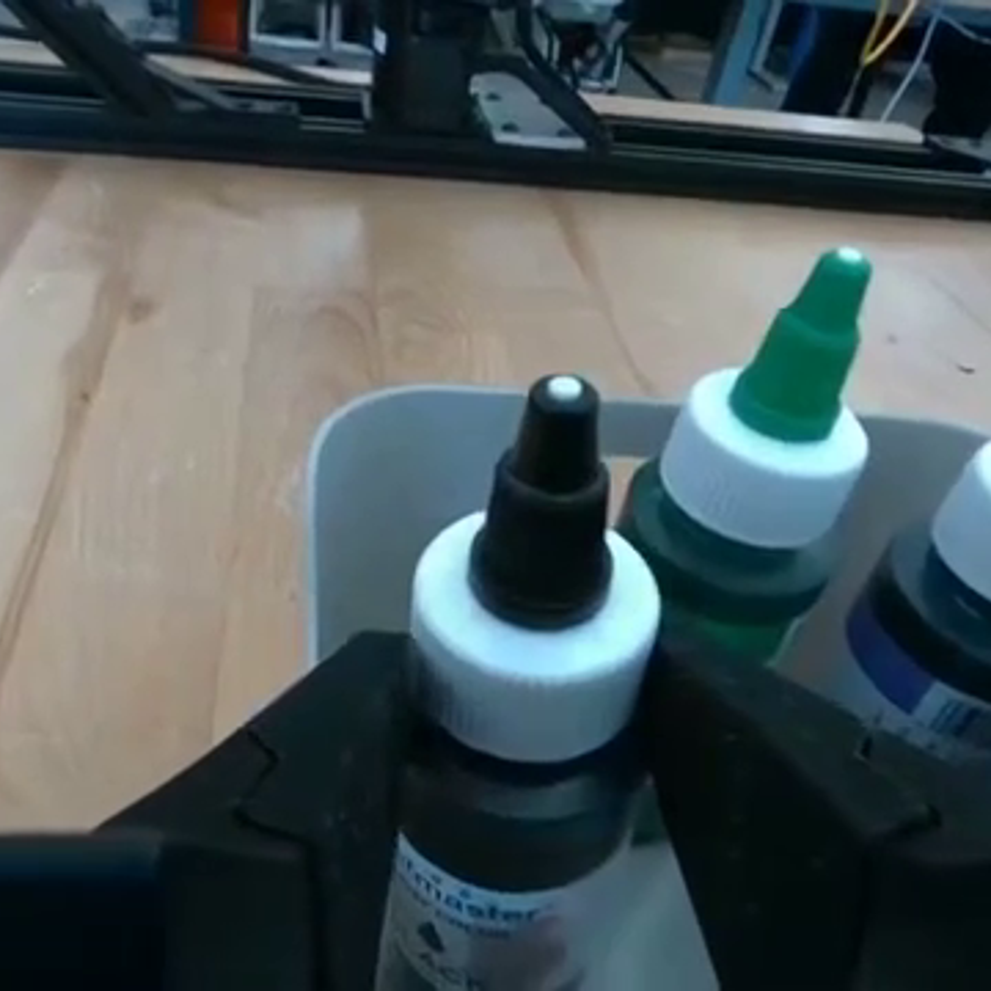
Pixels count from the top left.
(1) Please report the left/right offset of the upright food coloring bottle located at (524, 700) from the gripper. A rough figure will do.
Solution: left: 2 millimeters
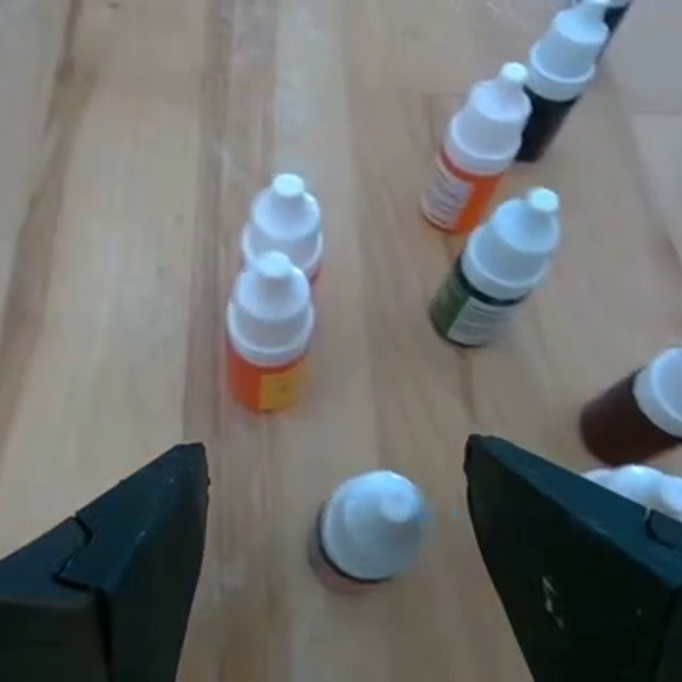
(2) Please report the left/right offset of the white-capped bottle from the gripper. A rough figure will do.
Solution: right: 5 millimeters
